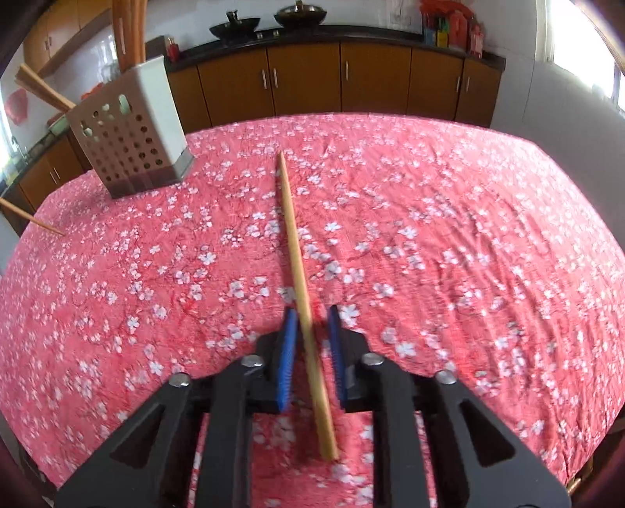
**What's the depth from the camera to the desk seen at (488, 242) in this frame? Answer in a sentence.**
The desk seen at (488, 242) has a depth from the camera of 6.0 in.

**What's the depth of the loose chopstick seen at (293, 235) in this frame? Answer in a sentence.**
The loose chopstick seen at (293, 235) has a depth from the camera of 6.5 in.

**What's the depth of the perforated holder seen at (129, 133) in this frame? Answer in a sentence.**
The perforated holder seen at (129, 133) has a depth from the camera of 6.7 in.

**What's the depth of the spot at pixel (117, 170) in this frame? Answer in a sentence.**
The spot at pixel (117, 170) has a depth from the camera of 8.0 in.

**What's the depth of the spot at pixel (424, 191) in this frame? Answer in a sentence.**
The spot at pixel (424, 191) has a depth from the camera of 7.7 in.

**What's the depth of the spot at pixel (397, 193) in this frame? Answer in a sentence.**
The spot at pixel (397, 193) has a depth from the camera of 7.6 in.

